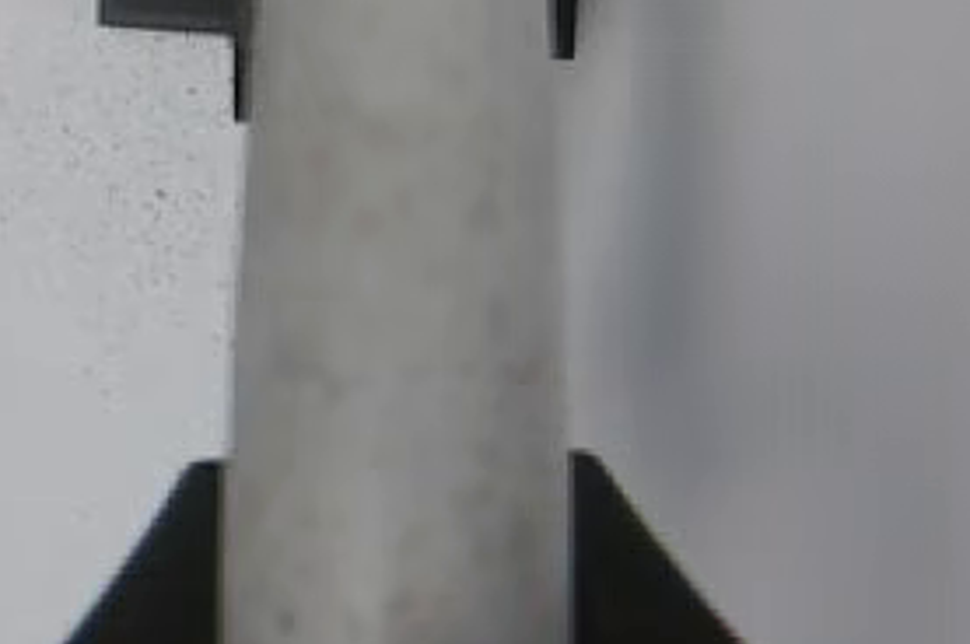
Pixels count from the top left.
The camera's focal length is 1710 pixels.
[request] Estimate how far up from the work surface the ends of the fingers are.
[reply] Roughly 16.9 centimetres
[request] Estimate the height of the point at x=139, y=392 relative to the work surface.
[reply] Roughly 0.0 centimetres
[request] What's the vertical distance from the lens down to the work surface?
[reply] Roughly 28.2 centimetres
